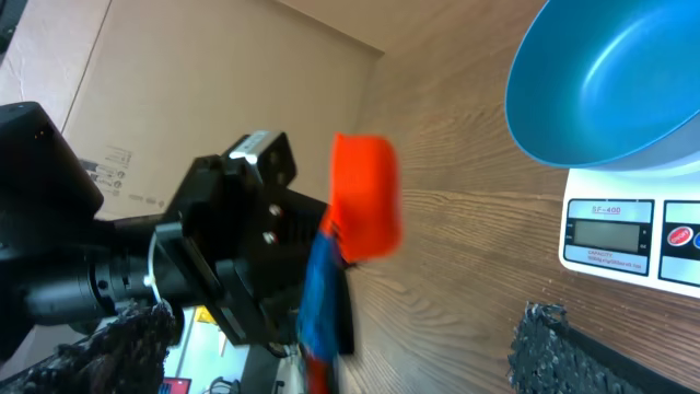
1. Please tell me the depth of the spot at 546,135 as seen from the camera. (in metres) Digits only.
0.296
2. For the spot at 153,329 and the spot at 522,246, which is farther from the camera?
spot at 522,246
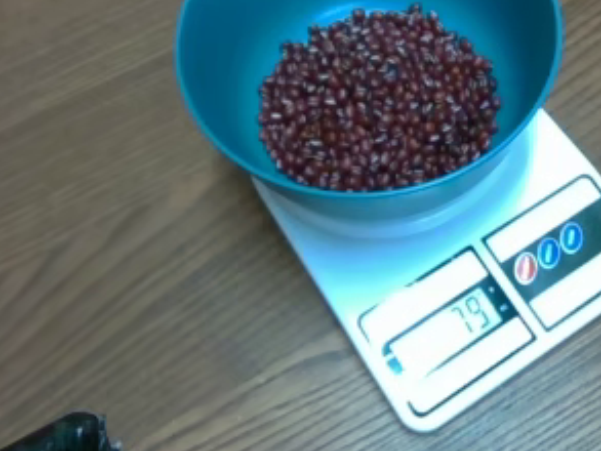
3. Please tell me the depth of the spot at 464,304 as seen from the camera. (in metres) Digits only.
0.315
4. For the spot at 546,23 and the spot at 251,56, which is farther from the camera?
spot at 251,56
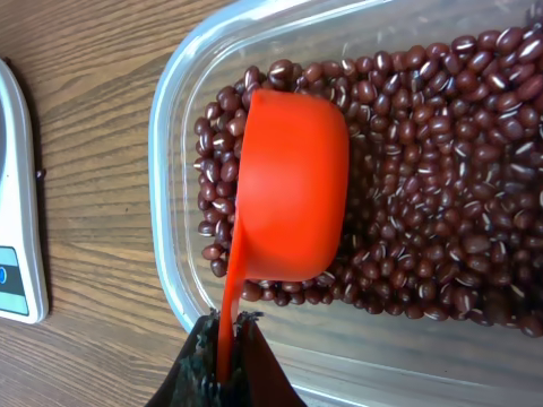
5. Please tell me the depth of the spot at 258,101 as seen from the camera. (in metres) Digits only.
0.105
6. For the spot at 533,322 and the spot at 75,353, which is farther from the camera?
spot at 75,353
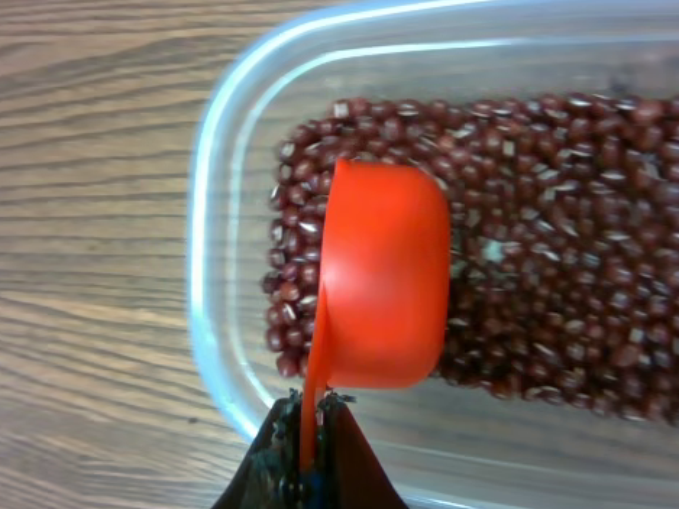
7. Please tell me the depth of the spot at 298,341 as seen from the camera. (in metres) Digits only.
0.151
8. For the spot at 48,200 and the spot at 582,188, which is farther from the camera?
spot at 48,200
